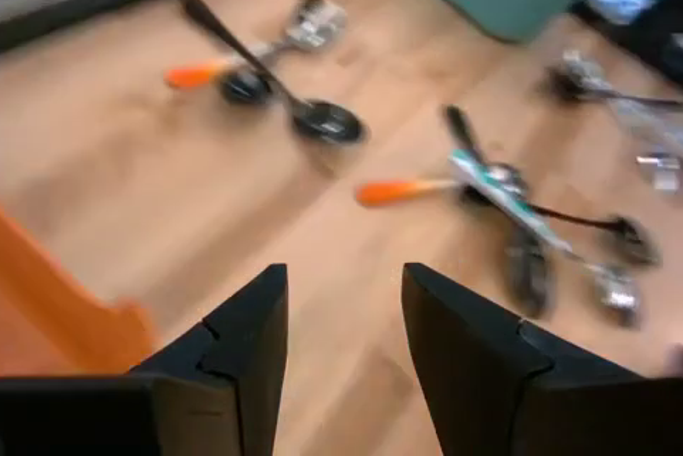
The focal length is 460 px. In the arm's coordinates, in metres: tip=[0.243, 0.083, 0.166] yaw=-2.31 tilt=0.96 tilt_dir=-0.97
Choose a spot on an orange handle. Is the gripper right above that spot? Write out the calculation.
Orange handle: pixel (386, 192)
Spot straight below the gripper: (224, 406)
Gap right in the picture ≈ 0.108 m
Gap up in the picture ≈ 0.155 m
Picture right, in the arm's axes = (cos(yaw), sin(yaw)) = (cos(-2.31), sin(-2.31)) = (-0.674, -0.739)
Picture up, in the arm's axes = (-sin(yaw), cos(yaw)) = (0.739, -0.674)
Move = gap right * picture right + gap up * picture up = 0.108 * (-0.674, -0.739) + 0.155 * (0.739, -0.674) = (0.042, -0.184) m
Target = tip + move = (0.243, 0.083) + (0.042, -0.184) = (0.285, -0.101) m
Distance to move = sqrt(0.042^2 + (-0.184)^2) = 0.189 m
Lined up (within 0.02 m)? 0.189 >= 0.02, so no
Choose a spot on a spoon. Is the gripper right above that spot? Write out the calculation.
Spoon: pixel (325, 122)
Spot straight below the gripper: (224, 406)
Gap right in the picture ≈ 0.054 m
Gap up in the picture ≈ 0.198 m
Picture right, in the arm's axes = (cos(yaw), sin(yaw)) = (cos(-2.31), sin(-2.31)) = (-0.674, -0.739)
Picture up, in the arm's axes = (-sin(yaw), cos(yaw)) = (0.739, -0.674)
Move = gap right * picture right + gap up * picture up = 0.054 * (-0.674, -0.739) + 0.198 * (0.739, -0.674) = (0.110, -0.173) m
Target = tip + move = (0.243, 0.083) + (0.110, -0.173) = (0.353, -0.090) m
Distance to move = sqrt(0.110^2 + (-0.173)^2) = 0.205 m
Lined up (within 0.02 m)? 0.205 >= 0.02, so no
